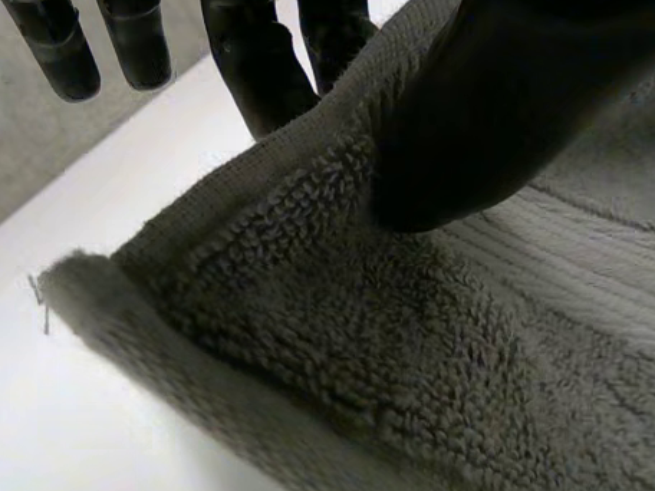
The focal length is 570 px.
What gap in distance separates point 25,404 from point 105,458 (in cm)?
9.5

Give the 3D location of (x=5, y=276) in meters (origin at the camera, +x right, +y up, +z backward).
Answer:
(-0.276, -0.027, -0.474)

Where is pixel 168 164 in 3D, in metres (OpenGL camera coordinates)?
(-0.137, 0.070, -0.483)

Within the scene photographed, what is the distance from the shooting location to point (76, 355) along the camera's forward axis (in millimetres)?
344

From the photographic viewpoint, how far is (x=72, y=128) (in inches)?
23.21

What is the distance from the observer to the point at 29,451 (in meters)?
0.301

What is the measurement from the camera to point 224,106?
516mm

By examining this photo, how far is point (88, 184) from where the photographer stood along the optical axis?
1.760ft

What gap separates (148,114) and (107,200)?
0.150 metres

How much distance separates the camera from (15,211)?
57.7cm

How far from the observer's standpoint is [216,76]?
58.6cm

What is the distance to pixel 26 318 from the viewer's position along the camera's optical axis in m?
0.406

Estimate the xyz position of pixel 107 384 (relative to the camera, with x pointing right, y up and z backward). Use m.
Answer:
(-0.124, -0.078, -0.313)

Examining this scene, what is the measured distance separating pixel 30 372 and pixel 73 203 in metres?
0.210

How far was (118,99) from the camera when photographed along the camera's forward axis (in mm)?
609
